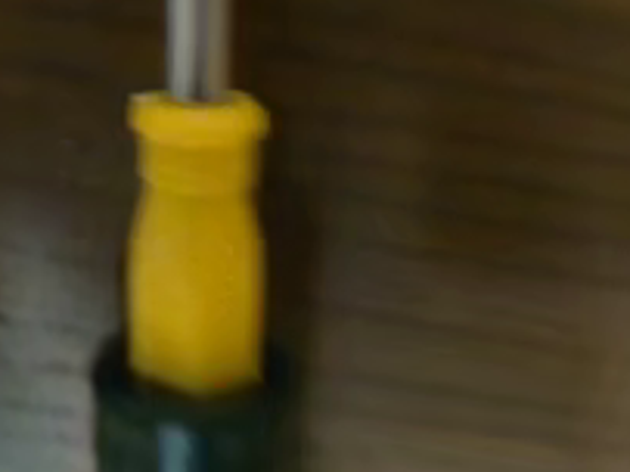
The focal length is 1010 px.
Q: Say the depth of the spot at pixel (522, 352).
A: From where the picture was taken, the spot at pixel (522, 352) is about 4.2 inches away.
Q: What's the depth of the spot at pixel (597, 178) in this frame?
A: The distance between the lens and the spot at pixel (597, 178) is 3.9 inches.
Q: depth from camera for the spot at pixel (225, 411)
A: Relative to the camera, the spot at pixel (225, 411) sits at a depth of 3.4 inches.
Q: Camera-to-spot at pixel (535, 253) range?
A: Measured from the camera, the spot at pixel (535, 253) is 4.0 inches away.
